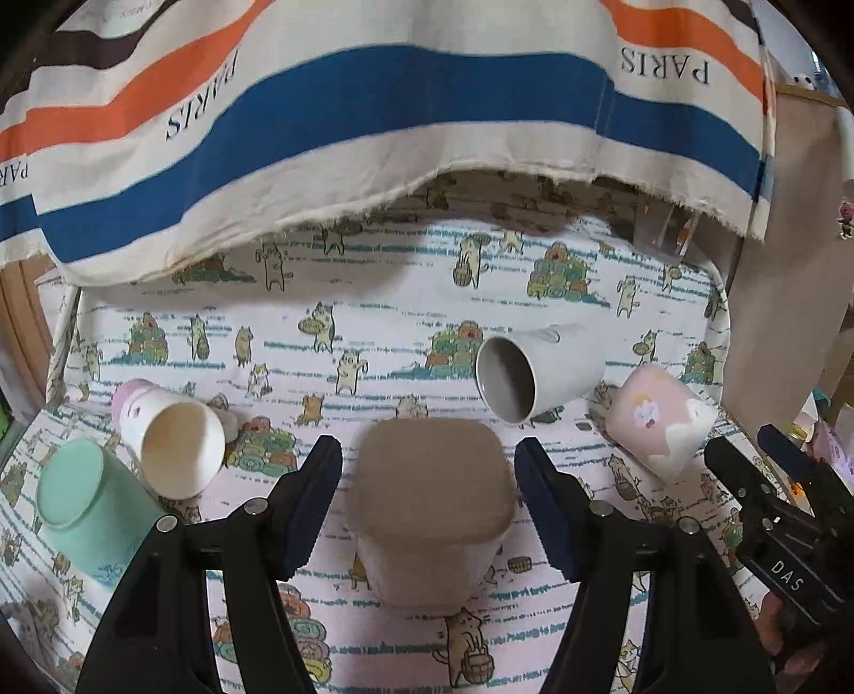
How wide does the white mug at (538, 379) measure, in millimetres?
Just about 70 millimetres.
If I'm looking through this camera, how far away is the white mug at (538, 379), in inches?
I'd say 9.7 inches.
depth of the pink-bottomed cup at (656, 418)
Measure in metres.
The camera is 0.219 metres from the pink-bottomed cup at (656, 418).
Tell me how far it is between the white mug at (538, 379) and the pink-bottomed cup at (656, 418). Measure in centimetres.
About 11.1 centimetres apart.
